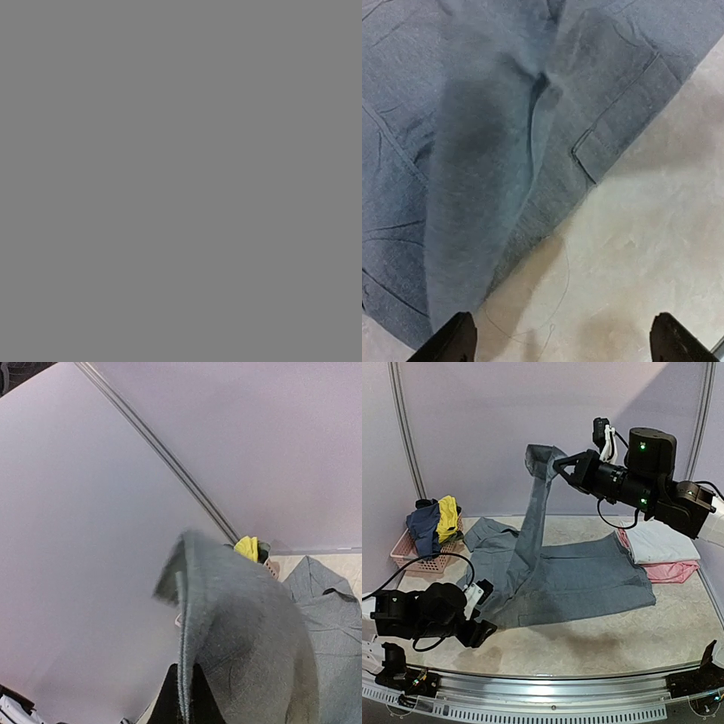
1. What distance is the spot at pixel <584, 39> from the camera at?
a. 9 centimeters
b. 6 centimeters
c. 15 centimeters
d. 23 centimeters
d. 23 centimeters
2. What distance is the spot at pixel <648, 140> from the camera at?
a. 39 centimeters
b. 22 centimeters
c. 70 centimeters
b. 22 centimeters
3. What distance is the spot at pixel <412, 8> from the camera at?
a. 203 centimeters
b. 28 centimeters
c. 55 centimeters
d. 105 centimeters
b. 28 centimeters
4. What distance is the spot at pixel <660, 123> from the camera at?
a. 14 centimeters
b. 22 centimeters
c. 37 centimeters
b. 22 centimeters
